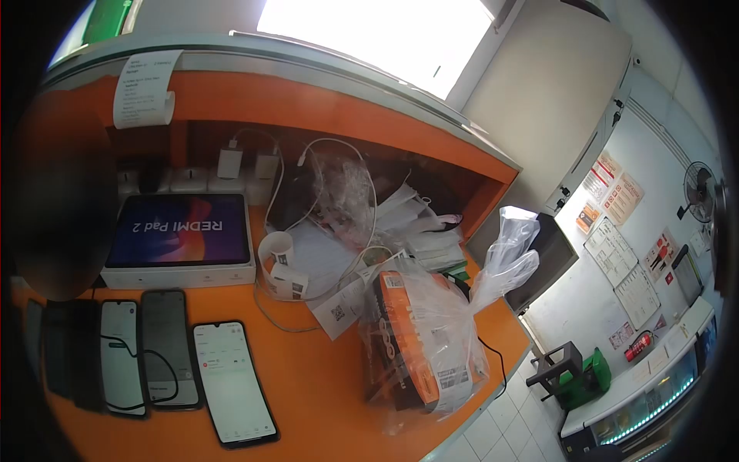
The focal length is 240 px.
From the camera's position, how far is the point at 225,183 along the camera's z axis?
1.312 ft

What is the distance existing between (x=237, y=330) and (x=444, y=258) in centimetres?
49.3

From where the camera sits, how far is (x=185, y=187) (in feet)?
1.14

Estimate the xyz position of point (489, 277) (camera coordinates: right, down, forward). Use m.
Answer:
(0.117, 0.039, 0.205)

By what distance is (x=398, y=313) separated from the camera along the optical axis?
0.26 m

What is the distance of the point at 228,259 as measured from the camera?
0.969ft

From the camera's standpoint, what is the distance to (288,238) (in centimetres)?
35.8

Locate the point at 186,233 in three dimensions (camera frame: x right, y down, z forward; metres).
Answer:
(-0.285, -0.005, 0.290)

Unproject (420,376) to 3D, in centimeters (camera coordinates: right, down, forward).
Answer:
(5.3, 14.4, 20.7)

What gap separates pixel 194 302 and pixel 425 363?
0.31 meters

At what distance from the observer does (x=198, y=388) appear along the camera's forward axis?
18.3 cm

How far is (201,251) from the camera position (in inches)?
11.01

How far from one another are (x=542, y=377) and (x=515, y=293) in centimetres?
170.9

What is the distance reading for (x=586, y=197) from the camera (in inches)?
62.15

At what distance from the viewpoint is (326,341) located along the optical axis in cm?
31.8
